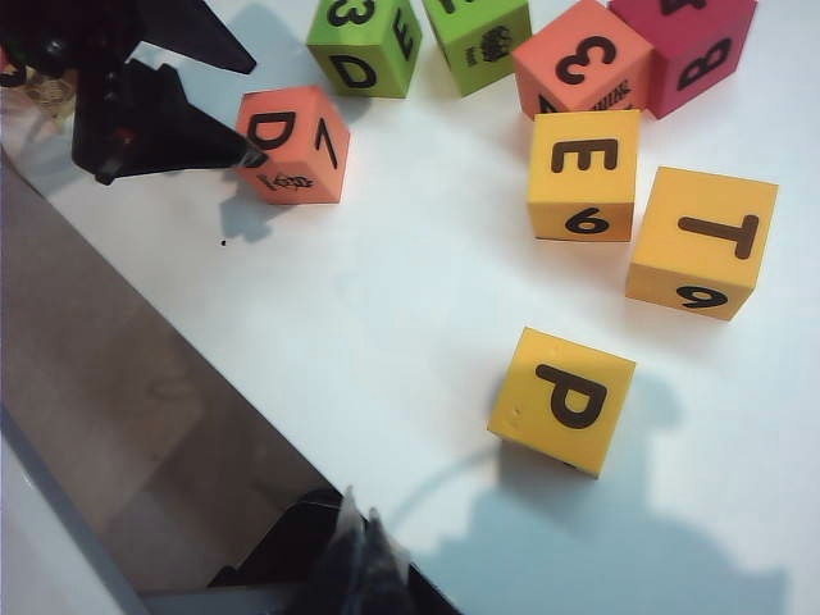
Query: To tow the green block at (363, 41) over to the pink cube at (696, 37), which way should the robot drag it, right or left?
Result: Right
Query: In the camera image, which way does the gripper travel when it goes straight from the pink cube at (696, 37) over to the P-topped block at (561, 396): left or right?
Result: Left
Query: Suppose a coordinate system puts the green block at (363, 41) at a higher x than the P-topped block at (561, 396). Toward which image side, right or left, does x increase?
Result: Left
